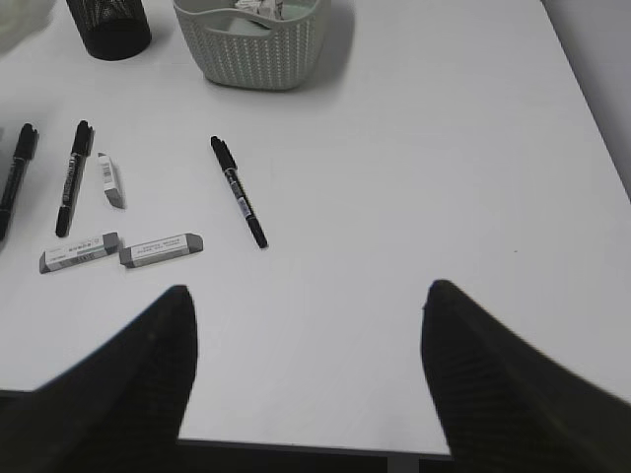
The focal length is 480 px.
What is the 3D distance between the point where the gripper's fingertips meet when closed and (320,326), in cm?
24.7

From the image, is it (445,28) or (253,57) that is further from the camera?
(445,28)

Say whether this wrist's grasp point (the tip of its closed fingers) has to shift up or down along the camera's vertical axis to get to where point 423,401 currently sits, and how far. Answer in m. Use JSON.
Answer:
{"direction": "down", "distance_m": 0.099}

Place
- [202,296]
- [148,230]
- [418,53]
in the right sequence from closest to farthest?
[202,296], [148,230], [418,53]

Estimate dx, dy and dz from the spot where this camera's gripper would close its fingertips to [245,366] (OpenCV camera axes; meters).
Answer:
(-0.049, 0.080, 0.223)

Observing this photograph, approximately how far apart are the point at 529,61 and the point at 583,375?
0.365 metres

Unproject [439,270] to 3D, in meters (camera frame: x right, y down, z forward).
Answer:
(0.098, 0.043, 0.390)

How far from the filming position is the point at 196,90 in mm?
531

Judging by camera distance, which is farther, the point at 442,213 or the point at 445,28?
the point at 445,28

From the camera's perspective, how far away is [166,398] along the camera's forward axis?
0.098m

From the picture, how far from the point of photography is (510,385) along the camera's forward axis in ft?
0.251

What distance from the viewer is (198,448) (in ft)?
1.061

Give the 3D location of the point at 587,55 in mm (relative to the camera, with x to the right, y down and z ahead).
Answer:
(306, -184, 553)

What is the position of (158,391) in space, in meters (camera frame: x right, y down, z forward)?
(-0.030, 0.033, 0.093)

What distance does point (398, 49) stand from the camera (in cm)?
57.2

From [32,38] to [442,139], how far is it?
0.500m

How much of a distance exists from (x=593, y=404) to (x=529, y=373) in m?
0.010

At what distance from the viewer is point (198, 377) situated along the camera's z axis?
0.340 meters

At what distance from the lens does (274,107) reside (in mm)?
512

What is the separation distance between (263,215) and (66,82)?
0.296 m

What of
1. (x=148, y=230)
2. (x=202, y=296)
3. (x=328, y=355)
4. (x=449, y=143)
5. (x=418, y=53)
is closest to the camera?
(x=328, y=355)

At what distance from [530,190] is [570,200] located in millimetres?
34

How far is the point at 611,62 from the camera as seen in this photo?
510mm

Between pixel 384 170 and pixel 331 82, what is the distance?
14.2cm

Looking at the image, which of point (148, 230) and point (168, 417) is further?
point (148, 230)

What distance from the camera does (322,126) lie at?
495mm

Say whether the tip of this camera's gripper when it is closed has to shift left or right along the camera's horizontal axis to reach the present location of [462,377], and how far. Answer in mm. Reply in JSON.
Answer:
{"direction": "right", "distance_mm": 30}
